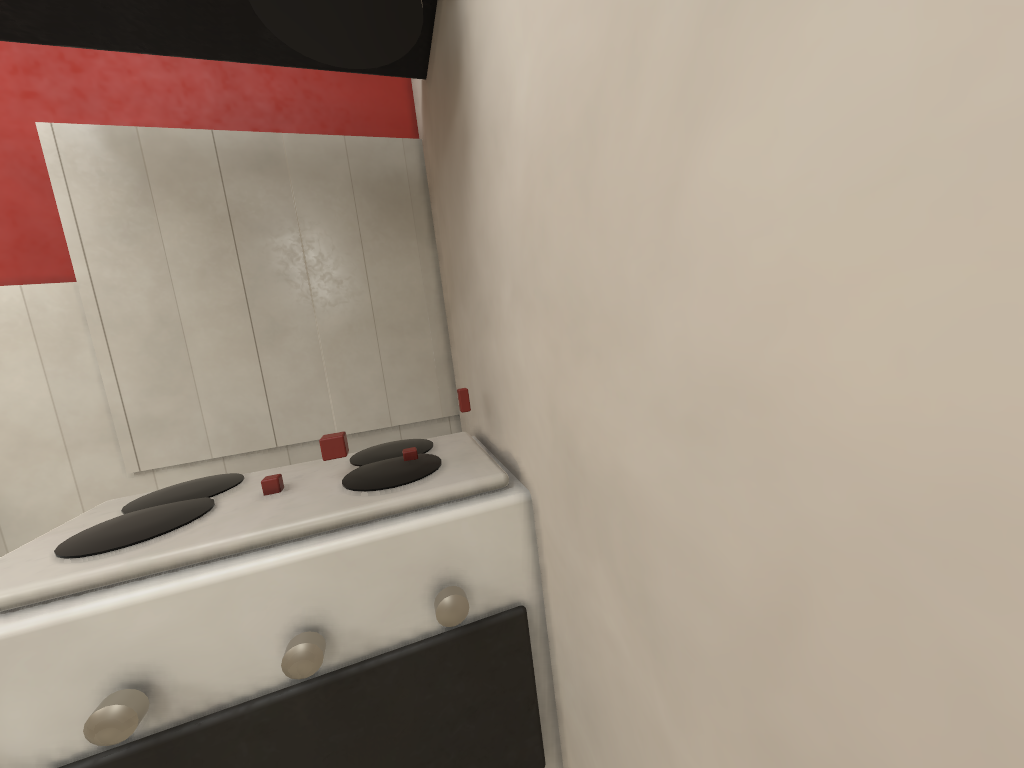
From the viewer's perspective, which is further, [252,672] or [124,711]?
[252,672]

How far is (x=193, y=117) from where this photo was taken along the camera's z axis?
4.481 ft

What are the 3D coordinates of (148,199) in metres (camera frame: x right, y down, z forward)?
(-1.265, -0.642, 1.299)

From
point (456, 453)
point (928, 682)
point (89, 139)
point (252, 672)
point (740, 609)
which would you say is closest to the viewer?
point (928, 682)

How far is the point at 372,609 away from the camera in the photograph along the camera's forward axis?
2.561ft

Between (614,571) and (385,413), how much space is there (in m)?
1.275

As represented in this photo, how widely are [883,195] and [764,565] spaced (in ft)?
0.890

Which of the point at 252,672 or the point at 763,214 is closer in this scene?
the point at 763,214

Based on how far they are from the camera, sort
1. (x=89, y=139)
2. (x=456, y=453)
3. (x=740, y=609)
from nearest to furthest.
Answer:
(x=740, y=609) < (x=456, y=453) < (x=89, y=139)

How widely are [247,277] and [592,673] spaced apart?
5.401 ft

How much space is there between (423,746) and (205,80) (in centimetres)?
218.9

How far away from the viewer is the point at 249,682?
71.9 centimetres

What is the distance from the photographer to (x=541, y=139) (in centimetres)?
55.9

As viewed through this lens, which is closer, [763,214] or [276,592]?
[763,214]

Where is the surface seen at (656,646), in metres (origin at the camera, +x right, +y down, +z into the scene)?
(0.183, 0.333, 0.474)

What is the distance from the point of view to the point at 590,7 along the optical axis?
0.406 m

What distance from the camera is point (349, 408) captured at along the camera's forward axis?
1.560 m

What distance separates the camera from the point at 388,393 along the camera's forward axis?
63.13 inches

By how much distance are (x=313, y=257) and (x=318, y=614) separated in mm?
1266

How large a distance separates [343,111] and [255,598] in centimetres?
172.4

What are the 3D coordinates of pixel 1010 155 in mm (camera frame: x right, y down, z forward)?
(213, -98, 160)

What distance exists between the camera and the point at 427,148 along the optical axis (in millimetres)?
1465

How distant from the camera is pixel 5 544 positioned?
4.156 feet
